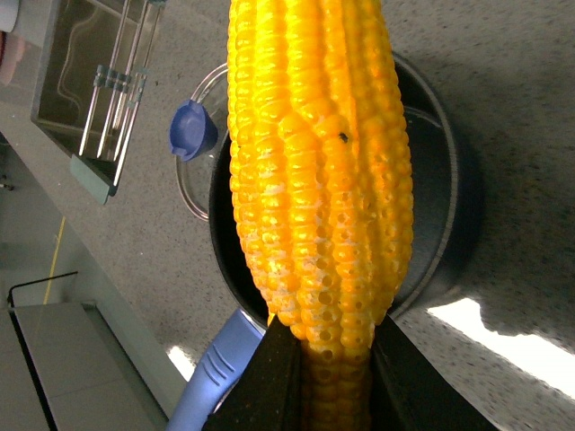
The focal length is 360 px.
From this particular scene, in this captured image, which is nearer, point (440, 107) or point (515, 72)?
point (440, 107)

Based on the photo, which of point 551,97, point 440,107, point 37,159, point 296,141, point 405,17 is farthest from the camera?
point 37,159

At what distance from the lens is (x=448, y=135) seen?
0.154 meters

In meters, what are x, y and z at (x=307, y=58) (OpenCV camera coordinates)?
(0.004, -0.036, 0.079)

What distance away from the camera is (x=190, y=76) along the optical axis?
1.408 feet

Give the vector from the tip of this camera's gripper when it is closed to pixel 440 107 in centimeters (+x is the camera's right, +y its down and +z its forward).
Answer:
(5.8, -7.1, 5.3)

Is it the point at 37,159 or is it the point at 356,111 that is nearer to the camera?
the point at 356,111

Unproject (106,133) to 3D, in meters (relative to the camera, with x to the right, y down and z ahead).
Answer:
(-0.309, -0.147, 0.605)

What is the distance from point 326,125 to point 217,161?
18.6cm

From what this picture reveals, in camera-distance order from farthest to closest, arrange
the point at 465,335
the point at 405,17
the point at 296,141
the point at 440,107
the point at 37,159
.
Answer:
the point at 37,159 > the point at 405,17 > the point at 465,335 > the point at 440,107 > the point at 296,141

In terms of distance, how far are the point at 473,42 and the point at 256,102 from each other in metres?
0.209

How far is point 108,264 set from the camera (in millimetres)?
539

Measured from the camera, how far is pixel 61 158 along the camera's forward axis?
710 millimetres

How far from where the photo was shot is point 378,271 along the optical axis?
7.9 centimetres

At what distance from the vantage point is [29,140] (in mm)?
880

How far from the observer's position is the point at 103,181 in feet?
1.831

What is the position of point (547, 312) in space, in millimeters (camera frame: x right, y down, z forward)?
(142, 51, 193)

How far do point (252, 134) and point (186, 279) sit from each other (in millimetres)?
350

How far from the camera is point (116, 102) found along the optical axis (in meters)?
0.585

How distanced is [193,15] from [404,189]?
0.449m

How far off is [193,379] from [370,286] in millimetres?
206

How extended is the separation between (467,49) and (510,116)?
0.178 ft

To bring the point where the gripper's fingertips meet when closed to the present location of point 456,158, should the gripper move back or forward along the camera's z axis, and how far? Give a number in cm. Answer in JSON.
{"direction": "forward", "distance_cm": 5.5}

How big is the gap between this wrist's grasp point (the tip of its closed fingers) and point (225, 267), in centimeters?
14.2

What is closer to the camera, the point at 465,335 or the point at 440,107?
the point at 440,107

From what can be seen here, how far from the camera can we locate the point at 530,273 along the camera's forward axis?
0.199 m

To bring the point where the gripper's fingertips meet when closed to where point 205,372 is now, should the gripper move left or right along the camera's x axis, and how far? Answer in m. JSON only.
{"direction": "left", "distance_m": 0.062}
